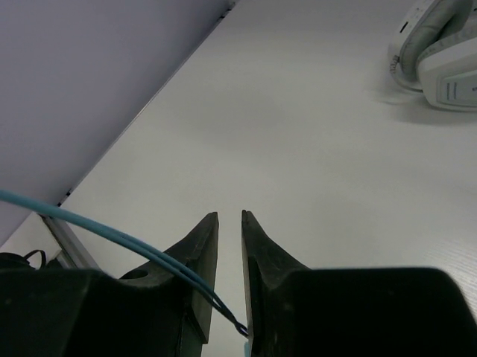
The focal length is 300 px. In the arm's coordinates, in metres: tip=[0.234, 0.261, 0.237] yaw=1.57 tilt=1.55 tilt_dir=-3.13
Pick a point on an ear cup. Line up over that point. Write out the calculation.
Ear cup: pixel (448, 18)
Spot straight below the gripper: (325, 316)
Gap right in the picture ≈ 0.216 m
Gap up in the picture ≈ 0.279 m
Picture right, in the arm's axes = (cos(yaw), sin(yaw)) = (cos(1.57), sin(1.57)) = (0.001, 1.000)
Picture up, in the arm's axes = (-sin(yaw), cos(yaw)) = (-1.000, 0.001)
Move = gap right × picture right + gap up × picture up = 0.216 × (0.001, 1.000) + 0.279 × (-1.000, 0.001) = (-0.279, 0.216) m
Goal = tip + move = (0.234, 0.261) + (-0.279, 0.216) = (-0.045, 0.477) m
Length of the move = √((-0.279)² + 0.216²) = 0.353 m
Lined up before moving (within 0.02 m)? 0.353 ≥ 0.02, so no
